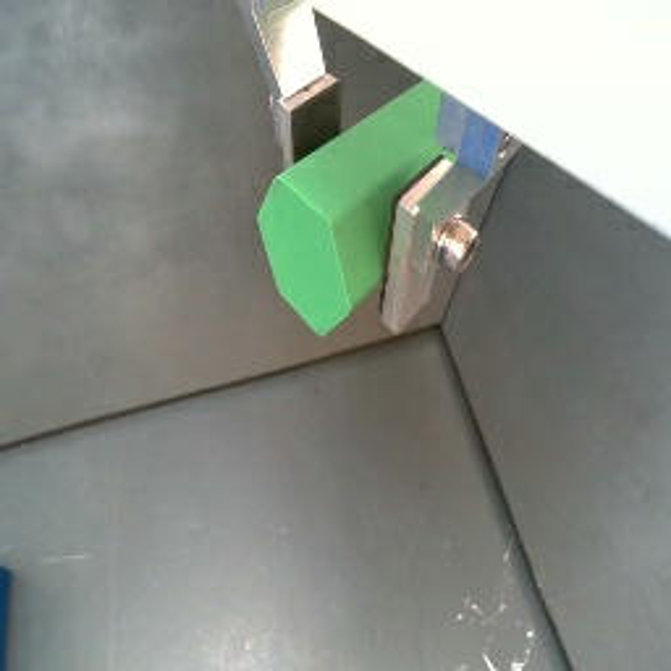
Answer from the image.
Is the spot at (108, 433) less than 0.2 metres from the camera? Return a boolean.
False
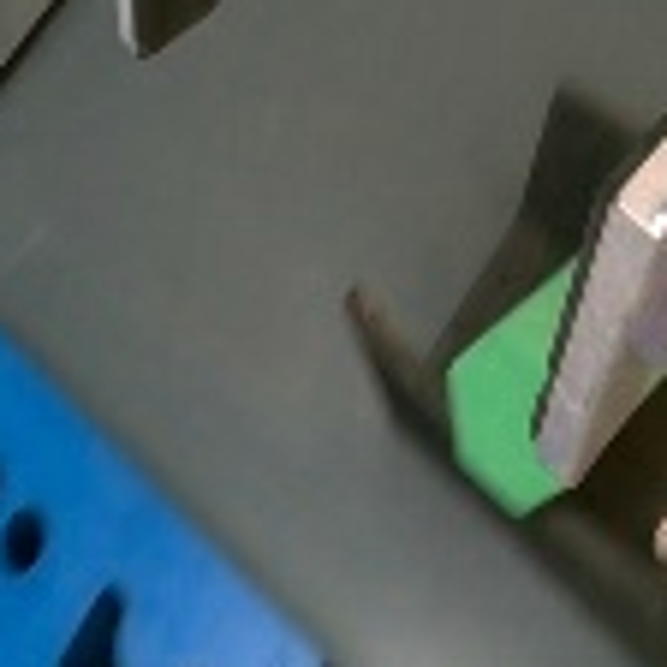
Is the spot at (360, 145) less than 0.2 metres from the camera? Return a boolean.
False
